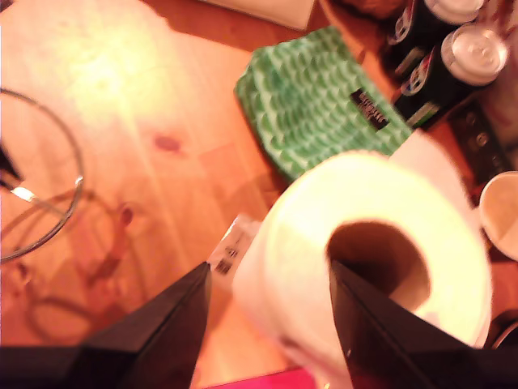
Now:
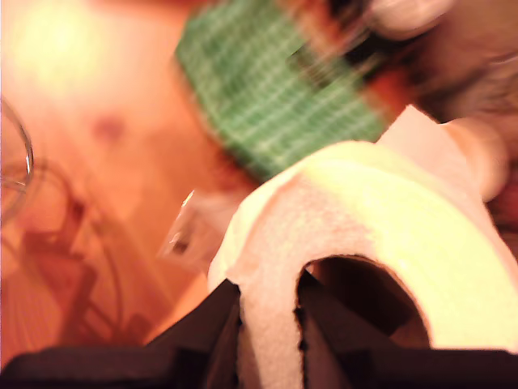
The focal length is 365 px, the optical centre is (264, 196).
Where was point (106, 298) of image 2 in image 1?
hidden
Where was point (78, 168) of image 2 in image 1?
[133, 179]
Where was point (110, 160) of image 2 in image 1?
[165, 174]
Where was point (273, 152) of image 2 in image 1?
hidden
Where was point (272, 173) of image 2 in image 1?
hidden
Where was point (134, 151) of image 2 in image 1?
[189, 169]
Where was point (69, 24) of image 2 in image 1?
[144, 47]
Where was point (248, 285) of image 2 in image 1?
moved
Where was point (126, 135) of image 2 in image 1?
[183, 153]
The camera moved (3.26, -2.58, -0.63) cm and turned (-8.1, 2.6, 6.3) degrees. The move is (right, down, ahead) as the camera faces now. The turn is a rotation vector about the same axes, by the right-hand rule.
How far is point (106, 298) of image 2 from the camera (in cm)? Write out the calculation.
Same point in image 1: hidden, so can't triangulate
Depth ≈ 35.6 cm
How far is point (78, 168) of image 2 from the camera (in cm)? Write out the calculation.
Same point in image 1: (133, 179)
Lens distortion: small
With the camera's turn undone = (133, 179) rotated by (8.1, -2.6, -6.3) degrees = (108, 142)
Shift in x = 108 − 78 = 30 px
Pixels from centre = 108 − 264 = -156 px
Depth = (focal length × move right − pixels from centre × move ahead) ÷ shift = (365 × 3.26 − (-156) × (-0.63)) ÷ 30 = (1189.9 − 98.28) ÷ 30 = 1091.62 ÷ 30 = 36.4 cm
